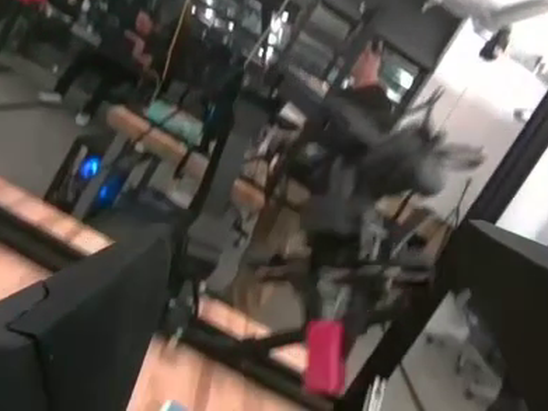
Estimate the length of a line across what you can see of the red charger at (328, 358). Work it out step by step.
Physical size ≈ 3.1 cm
Opposite edges: (307, 358), (344, 358)
Size in the image = 344 − 307 = 37 px
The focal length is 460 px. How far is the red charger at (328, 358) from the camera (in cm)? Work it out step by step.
Distance from the camera = focal length × physical size / size in the image = 460 × 3.1 / 37 = 38.5 cm
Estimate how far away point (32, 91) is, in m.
4.425
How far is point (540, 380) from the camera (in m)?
0.080
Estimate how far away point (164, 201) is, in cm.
296.8
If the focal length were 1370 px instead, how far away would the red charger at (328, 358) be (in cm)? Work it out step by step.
Distance from the camera = focal length × physical size / size in the image = 1370 × 3.1 / 37 = 114.8 cm
